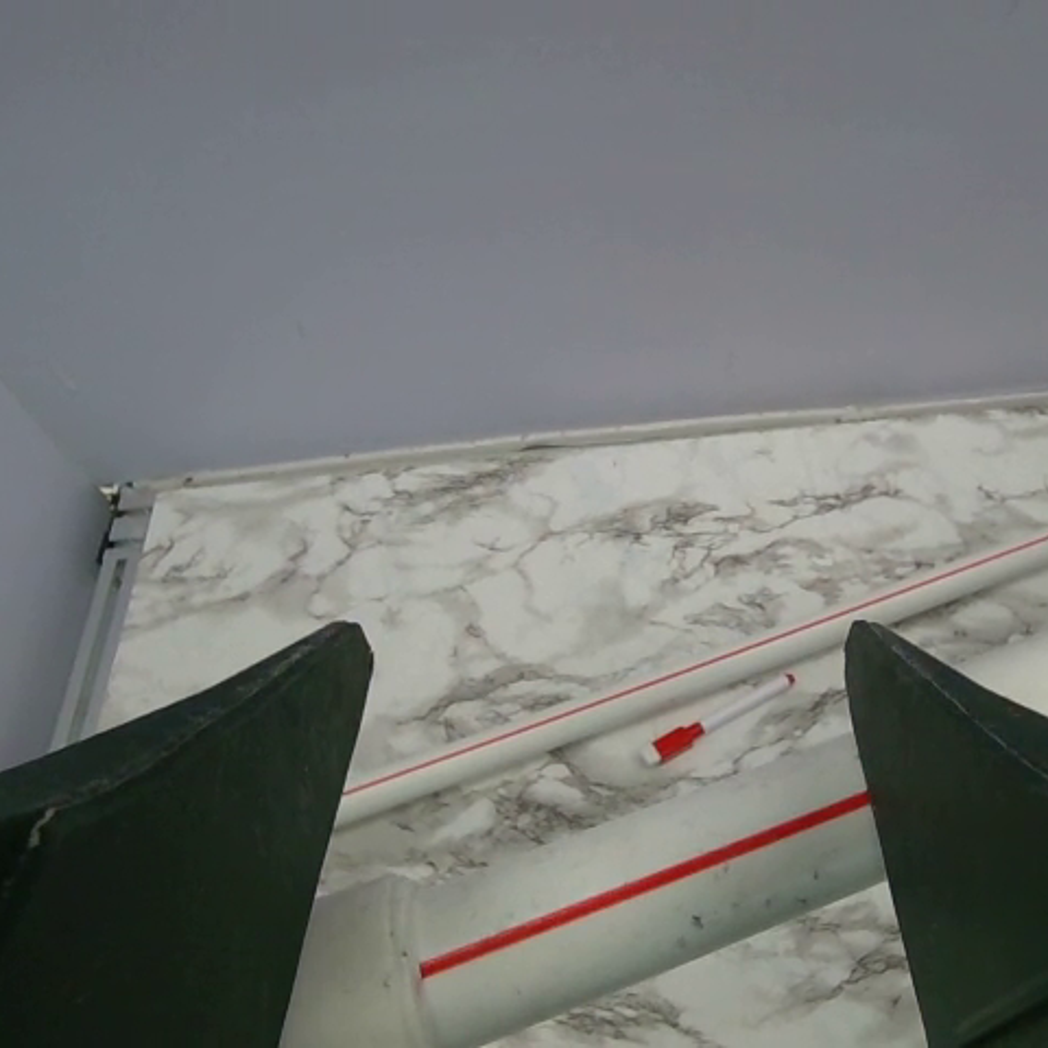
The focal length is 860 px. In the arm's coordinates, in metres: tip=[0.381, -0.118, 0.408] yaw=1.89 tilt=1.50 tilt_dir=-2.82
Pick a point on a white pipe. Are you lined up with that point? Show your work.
White pipe: pixel (481, 754)
Going straight down, the gripper lands at: (630, 988)
Gap right in the picture ~ -0.094 m
Gap up in the picture ~ 0.129 m
Picture right, in the arm's axes = (cos(yaw), sin(yaw)) = (cos(1.89), sin(1.89)) = (-0.314, 0.949)
Picture up, in the arm's axes = (-sin(yaw), cos(yaw)) = (-0.949, -0.314)
Move = gap right * picture right + gap up * picture up = -0.094 * (-0.314, 0.949) + 0.129 * (-0.949, -0.314) = (-0.093, -0.130) m
Target = tip + move = (0.381, -0.118) + (-0.093, -0.130) = (0.288, -0.248) m
Distance to move = sqrt((-0.093)**2 + (-0.130)**2) = 0.160 m
Lined up (within 0.02 m)? 0.160 >= 0.02, so no
